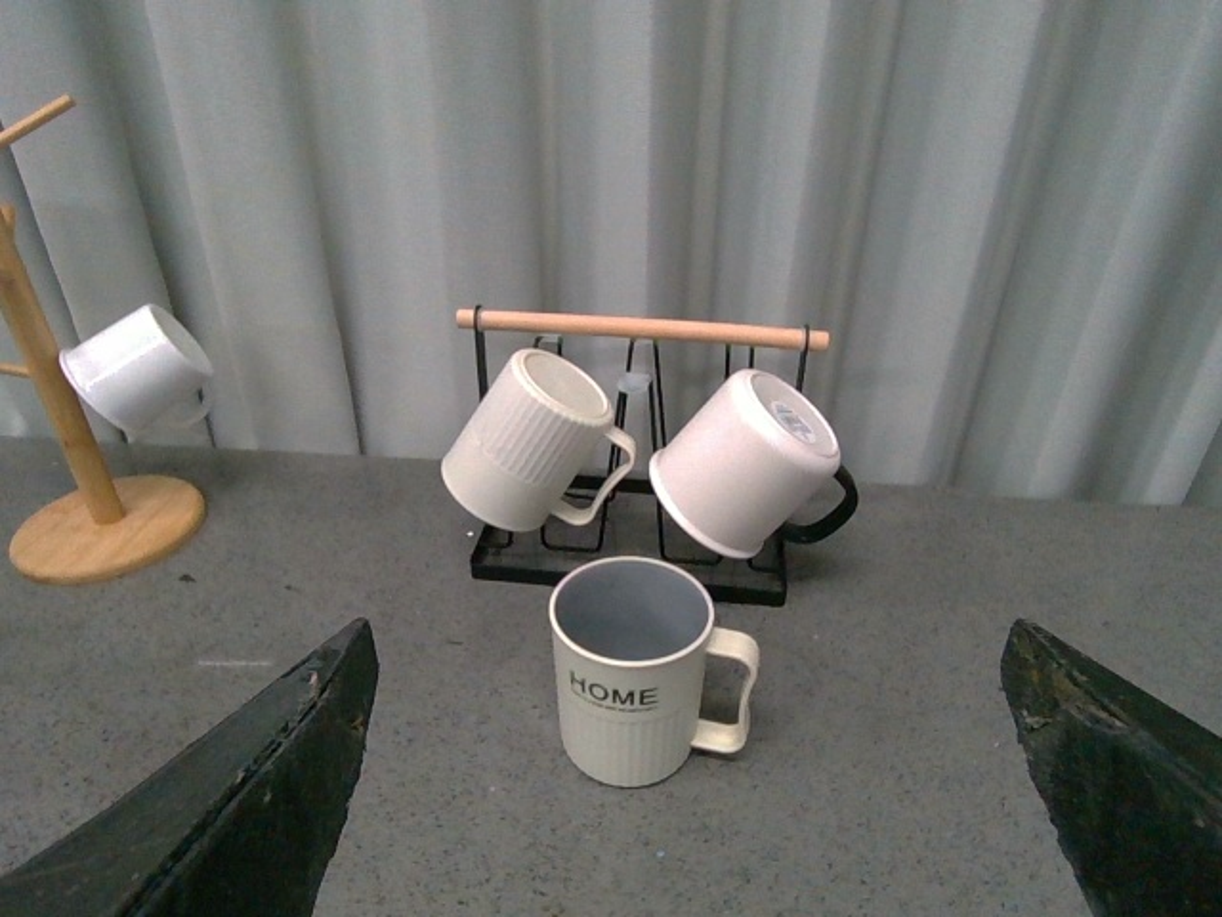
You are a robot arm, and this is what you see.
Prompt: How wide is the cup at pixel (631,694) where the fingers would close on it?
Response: 9.9 cm.

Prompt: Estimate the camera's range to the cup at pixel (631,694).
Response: 36.3 cm.

